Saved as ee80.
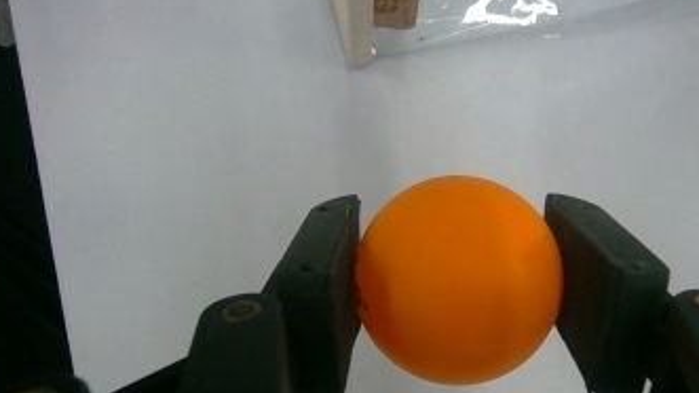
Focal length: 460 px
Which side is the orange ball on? right
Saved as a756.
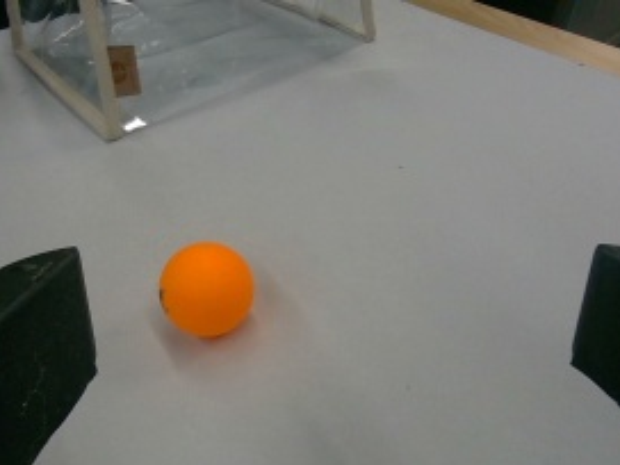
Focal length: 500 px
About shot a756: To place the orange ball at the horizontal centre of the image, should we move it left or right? right
